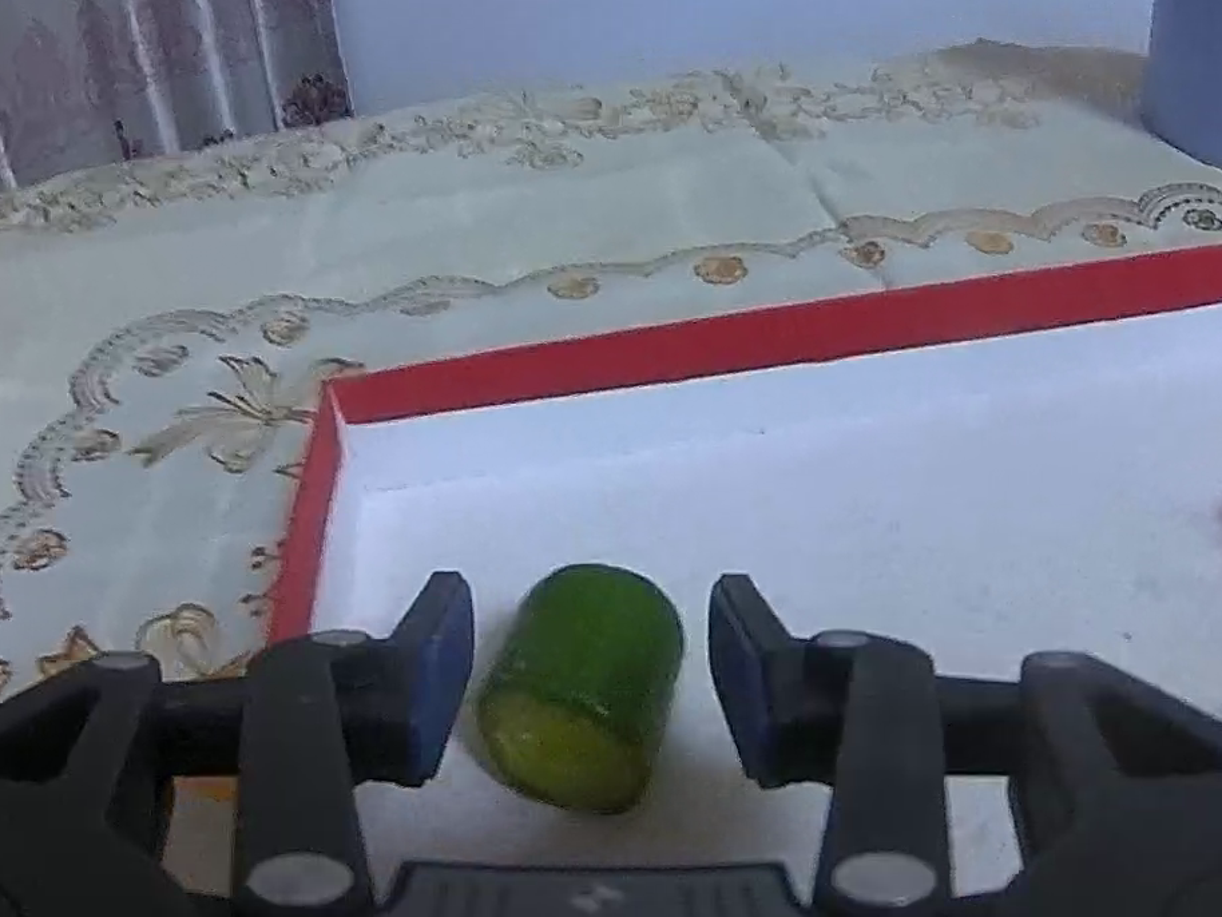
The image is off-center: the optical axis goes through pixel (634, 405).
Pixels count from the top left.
- What are the camera-frame x, y, z coordinates of the green cut cylinder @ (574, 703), in millimeters? The axes are x forward, y right, z up.
= (157, -4, -57)
